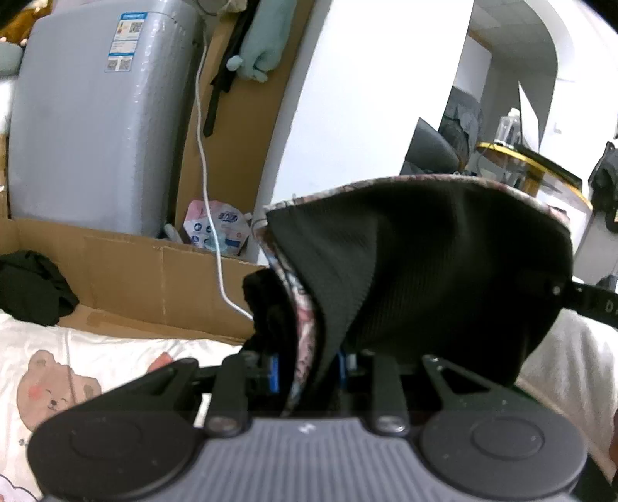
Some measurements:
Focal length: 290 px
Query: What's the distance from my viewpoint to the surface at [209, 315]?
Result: 25 inches
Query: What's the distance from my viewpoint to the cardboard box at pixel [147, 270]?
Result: 22 inches
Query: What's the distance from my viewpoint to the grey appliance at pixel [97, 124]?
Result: 17 inches
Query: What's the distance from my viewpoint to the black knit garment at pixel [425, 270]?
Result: 5 inches
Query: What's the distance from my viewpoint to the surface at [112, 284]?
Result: 22 inches
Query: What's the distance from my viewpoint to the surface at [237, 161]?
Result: 30 inches
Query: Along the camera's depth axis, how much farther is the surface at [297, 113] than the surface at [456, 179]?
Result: 12 inches
